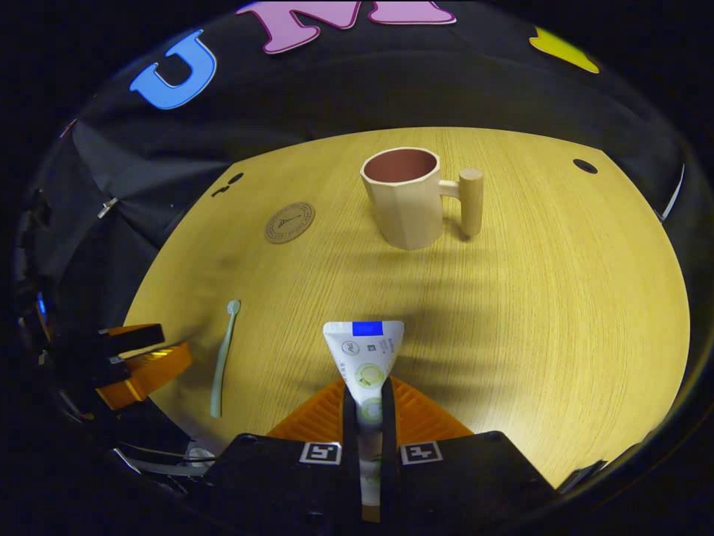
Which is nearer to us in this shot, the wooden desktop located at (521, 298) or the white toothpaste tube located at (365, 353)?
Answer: The white toothpaste tube is the nearer one.
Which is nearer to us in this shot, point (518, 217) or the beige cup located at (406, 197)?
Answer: The beige cup located at (406, 197) is the nearer one.
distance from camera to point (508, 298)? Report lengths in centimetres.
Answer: 19.5 centimetres from the camera.
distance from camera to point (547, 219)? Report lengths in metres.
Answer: That's 0.229 metres.
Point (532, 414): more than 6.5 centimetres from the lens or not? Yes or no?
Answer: yes
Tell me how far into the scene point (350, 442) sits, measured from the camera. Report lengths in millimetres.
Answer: Maybe 66 millimetres.
